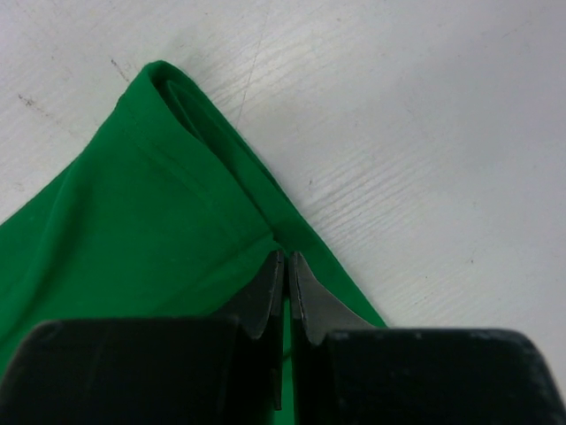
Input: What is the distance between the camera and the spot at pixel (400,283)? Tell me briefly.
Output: Looks like 0.189m.
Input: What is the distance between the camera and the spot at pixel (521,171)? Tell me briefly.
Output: Looks like 0.177m.
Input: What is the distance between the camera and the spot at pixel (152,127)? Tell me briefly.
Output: Looks like 0.149m.
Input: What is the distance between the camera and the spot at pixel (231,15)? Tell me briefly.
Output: Looks like 0.149m.
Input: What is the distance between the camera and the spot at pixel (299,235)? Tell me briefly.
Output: Looks like 0.171m.
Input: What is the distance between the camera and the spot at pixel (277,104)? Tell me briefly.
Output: Looks like 0.160m.
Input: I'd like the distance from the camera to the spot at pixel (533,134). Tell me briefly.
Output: Looks like 0.172m.
